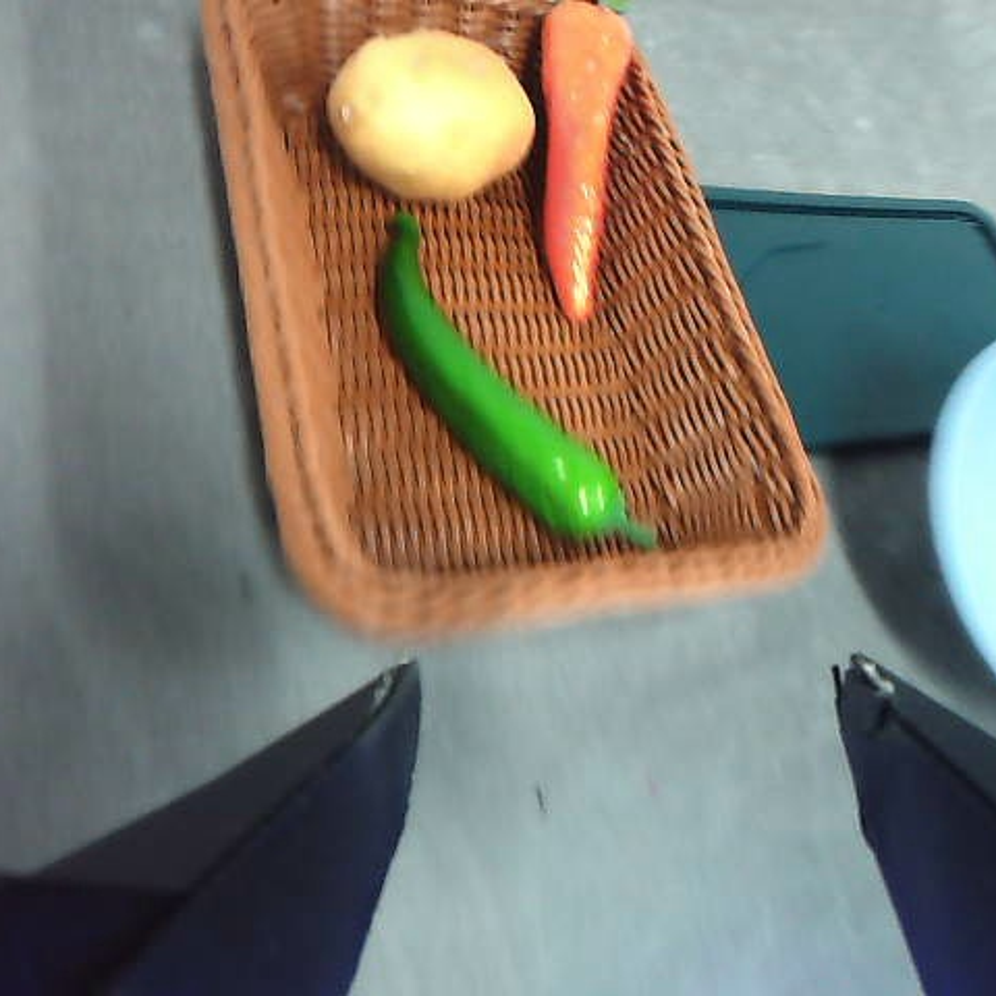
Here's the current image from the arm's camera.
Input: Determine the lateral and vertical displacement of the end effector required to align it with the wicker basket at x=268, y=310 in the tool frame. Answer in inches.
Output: Left by 4.7 in and up by 0.8 in.
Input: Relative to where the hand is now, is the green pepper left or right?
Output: Left.
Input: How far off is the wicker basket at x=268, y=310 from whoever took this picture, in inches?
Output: 12.3 in.
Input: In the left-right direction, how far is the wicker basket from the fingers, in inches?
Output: Left by 4.7 in.
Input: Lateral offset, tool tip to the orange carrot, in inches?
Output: Left by 0.8 in.
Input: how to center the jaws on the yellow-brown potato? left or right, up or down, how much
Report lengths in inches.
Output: Left by 3.1 in and up by 3.3 in.
